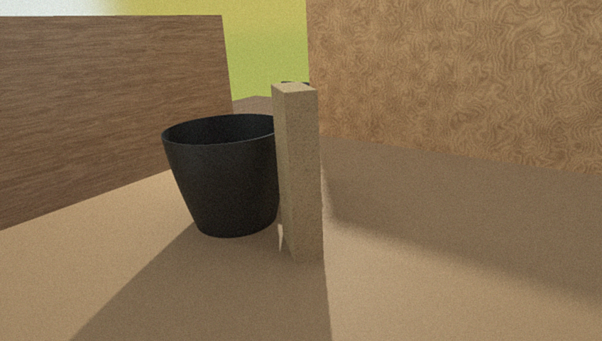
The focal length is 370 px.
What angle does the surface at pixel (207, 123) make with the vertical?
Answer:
around 4 degrees
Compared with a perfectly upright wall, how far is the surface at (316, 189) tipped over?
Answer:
around 0 degrees
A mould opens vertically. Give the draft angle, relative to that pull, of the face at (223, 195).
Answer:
around 11 degrees
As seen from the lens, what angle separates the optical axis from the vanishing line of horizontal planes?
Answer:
around 21 degrees
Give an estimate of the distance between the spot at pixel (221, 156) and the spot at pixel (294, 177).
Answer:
around 0.11 m
